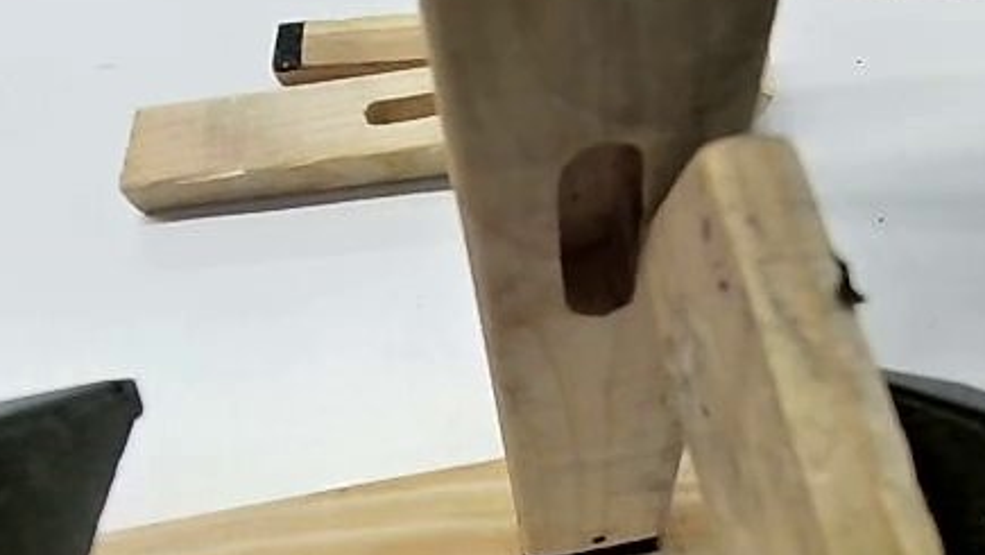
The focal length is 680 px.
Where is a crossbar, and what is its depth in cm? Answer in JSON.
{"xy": [804, 531], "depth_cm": 6.0}
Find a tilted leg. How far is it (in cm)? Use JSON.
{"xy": [578, 125], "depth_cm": 7.5}
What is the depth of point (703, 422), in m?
0.072
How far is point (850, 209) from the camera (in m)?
0.234
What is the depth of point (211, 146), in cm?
26.6
